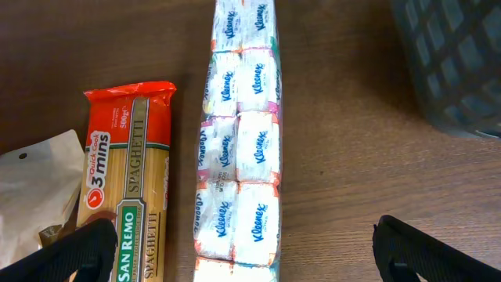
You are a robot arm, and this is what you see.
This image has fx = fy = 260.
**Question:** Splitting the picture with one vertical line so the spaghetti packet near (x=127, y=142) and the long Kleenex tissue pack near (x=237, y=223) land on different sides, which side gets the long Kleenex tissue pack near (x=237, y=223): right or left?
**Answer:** Right.

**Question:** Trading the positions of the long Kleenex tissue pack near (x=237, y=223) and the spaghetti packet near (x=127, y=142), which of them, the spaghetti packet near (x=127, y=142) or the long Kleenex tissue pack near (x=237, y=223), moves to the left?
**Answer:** The long Kleenex tissue pack.

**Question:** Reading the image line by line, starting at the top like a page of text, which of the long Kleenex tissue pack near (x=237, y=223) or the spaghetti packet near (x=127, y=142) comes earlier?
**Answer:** The spaghetti packet.

